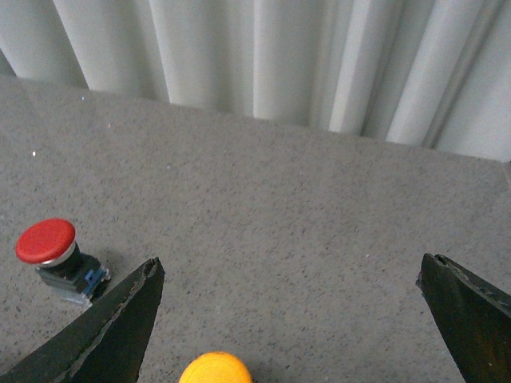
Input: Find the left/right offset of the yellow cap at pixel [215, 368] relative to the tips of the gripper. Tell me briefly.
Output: About 1.2 inches left.
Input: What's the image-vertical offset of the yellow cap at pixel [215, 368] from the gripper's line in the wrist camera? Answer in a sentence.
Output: I'd say 3.6 inches down.
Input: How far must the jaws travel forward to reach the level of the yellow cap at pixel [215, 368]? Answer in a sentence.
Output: That'd be 0.9 inches.
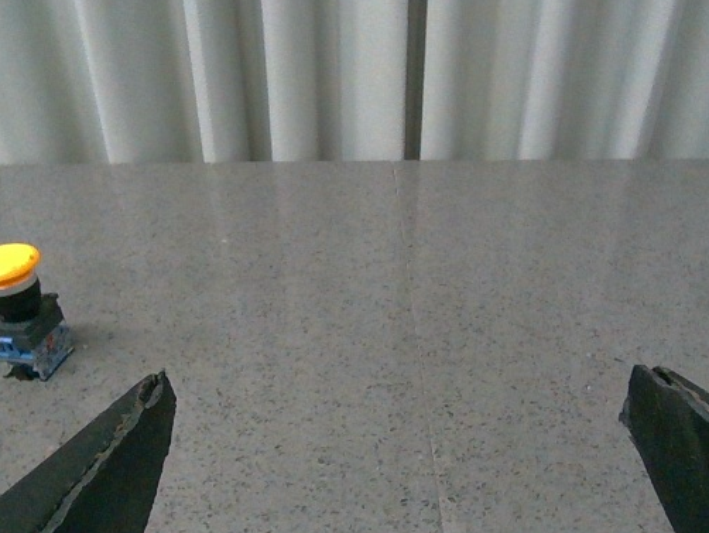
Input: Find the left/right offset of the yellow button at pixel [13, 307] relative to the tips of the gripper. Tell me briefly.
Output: About 7.6 inches left.
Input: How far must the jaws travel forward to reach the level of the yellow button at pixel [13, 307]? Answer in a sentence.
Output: That'd be 7.3 inches.
